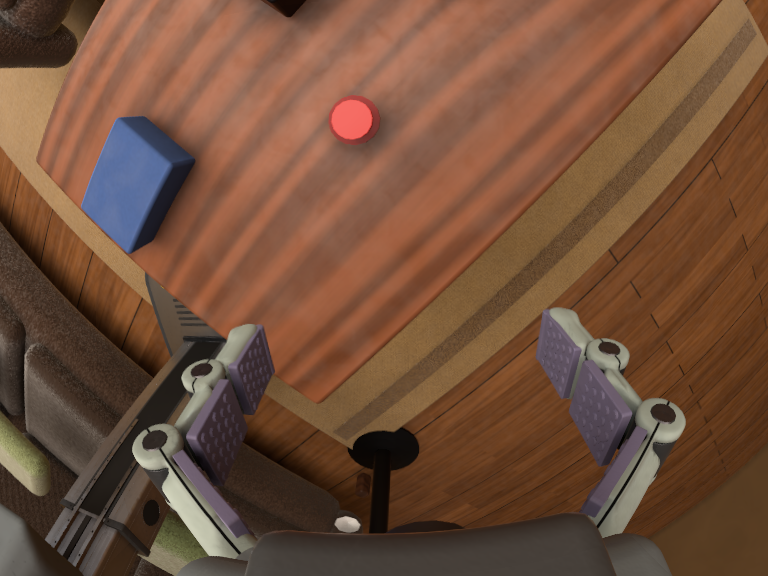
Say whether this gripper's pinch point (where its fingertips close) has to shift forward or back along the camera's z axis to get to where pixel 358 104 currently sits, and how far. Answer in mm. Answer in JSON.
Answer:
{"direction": "forward", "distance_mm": 155}

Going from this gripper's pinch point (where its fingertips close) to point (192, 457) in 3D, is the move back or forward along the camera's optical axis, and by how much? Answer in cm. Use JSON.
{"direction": "back", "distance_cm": 5.3}

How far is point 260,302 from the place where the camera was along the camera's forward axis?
0.438 m

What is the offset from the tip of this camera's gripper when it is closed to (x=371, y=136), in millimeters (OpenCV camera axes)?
(-19, -160, 181)

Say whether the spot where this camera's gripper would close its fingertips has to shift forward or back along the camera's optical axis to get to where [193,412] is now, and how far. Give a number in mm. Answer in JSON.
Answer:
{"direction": "back", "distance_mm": 48}

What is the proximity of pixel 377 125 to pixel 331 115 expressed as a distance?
44 mm

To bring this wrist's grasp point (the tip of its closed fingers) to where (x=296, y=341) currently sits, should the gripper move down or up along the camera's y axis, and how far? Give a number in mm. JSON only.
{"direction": "down", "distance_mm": 48}

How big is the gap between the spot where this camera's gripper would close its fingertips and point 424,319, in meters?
1.176

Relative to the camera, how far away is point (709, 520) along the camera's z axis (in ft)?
5.985

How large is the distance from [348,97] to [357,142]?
0.044 meters

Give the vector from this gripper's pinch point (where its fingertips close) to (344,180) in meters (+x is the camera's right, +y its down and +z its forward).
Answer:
(-0.049, -0.134, 0.235)

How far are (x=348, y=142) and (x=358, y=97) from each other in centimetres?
4.4

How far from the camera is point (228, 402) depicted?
101mm

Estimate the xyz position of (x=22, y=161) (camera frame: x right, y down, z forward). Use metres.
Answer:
(-1.716, -0.600, 1.064)

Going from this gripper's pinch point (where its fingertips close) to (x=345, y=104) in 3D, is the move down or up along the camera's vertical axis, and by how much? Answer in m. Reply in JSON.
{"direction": "up", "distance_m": 0.181}

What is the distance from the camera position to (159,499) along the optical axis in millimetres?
585

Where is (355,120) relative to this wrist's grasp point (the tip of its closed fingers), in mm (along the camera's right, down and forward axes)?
(-33, -167, 161)

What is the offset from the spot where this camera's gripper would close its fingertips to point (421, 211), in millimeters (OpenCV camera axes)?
(32, -102, 246)

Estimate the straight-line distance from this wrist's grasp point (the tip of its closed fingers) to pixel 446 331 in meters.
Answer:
1.210

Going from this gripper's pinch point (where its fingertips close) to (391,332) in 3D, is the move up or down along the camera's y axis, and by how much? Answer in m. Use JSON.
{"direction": "down", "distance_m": 0.034}
